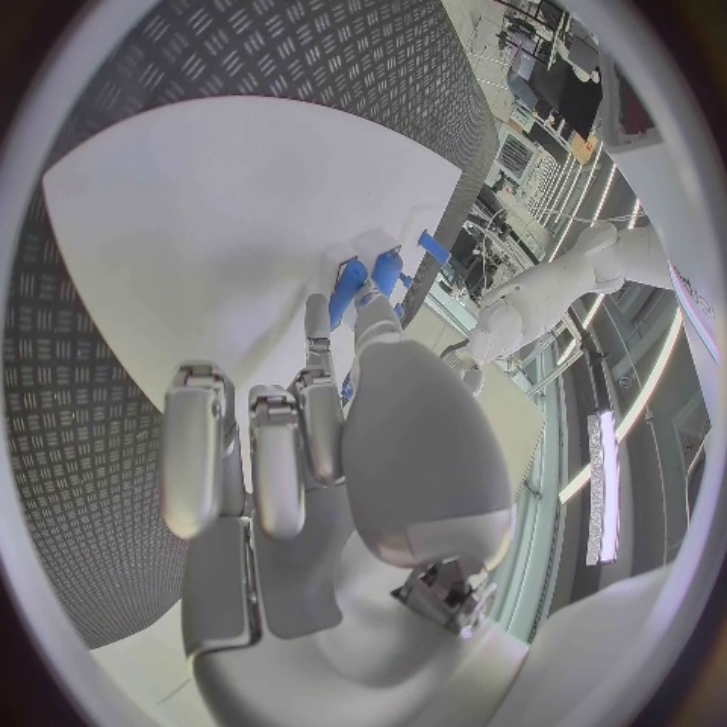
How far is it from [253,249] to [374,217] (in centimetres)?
9.6

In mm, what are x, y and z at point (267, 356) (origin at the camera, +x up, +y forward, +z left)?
(3, 127, 59)

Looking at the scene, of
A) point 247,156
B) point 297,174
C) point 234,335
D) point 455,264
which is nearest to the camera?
point 247,156

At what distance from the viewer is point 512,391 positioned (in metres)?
1.024

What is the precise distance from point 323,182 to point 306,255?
0.110 ft

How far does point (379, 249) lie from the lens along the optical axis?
0.139 meters

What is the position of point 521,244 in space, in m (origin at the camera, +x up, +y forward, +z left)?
(0.347, 0.552, -0.608)

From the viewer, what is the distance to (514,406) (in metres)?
1.009

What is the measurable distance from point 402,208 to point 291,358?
0.462 feet

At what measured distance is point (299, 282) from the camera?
0.114m

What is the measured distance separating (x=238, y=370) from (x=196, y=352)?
3.3 centimetres

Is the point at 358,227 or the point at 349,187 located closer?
the point at 349,187

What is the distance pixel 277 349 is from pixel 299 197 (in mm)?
80

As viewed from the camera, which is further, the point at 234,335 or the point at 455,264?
the point at 455,264

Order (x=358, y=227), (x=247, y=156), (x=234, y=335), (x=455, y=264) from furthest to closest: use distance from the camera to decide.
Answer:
(x=455, y=264)
(x=358, y=227)
(x=234, y=335)
(x=247, y=156)

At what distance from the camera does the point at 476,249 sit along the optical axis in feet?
4.299

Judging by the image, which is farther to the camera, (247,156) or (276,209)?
(276,209)

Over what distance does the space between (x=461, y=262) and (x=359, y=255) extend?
165.1 cm

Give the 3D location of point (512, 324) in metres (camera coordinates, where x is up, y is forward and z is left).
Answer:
(0.056, 0.308, -0.289)

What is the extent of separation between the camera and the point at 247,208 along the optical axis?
63mm

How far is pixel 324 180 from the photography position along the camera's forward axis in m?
0.084

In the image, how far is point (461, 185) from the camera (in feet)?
0.895

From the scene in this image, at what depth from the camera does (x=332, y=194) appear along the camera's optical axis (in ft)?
0.307
